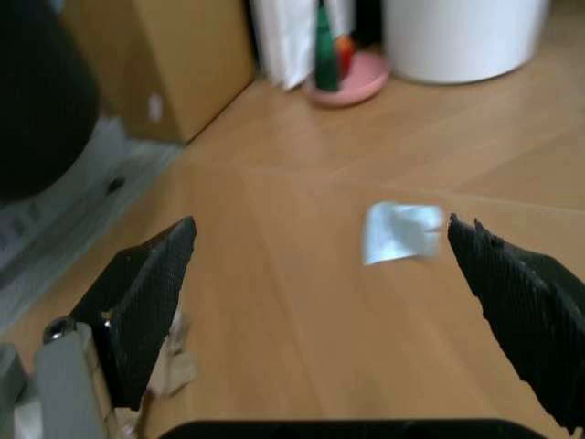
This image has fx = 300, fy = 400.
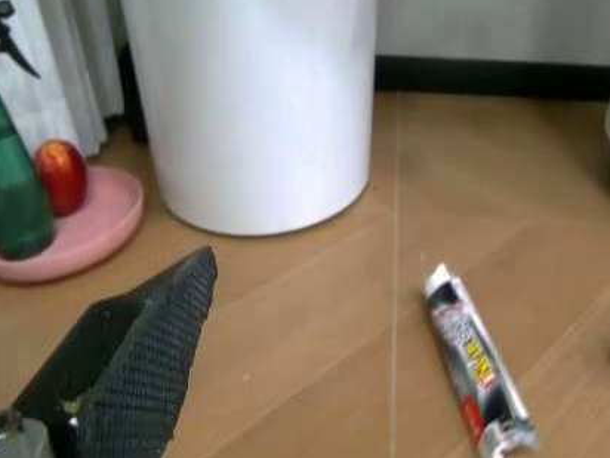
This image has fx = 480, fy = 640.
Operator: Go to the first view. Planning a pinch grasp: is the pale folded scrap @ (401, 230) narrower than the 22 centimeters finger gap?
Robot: yes
